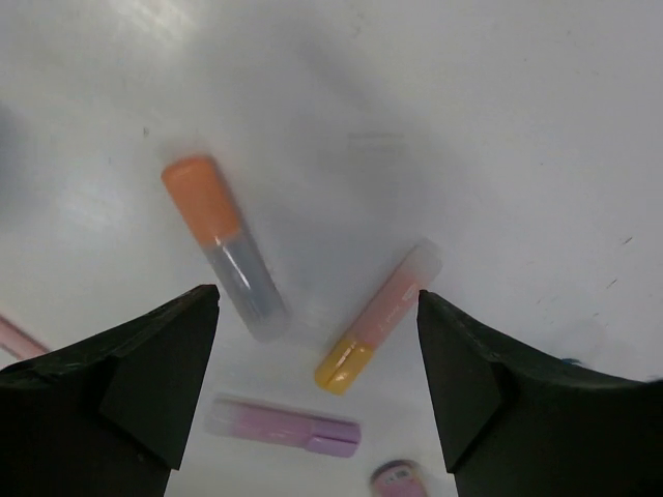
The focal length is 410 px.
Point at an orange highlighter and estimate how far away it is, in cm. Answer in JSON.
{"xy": [223, 243], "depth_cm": 21.2}
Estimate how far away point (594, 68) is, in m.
0.238
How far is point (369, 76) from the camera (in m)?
0.209
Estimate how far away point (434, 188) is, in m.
0.246
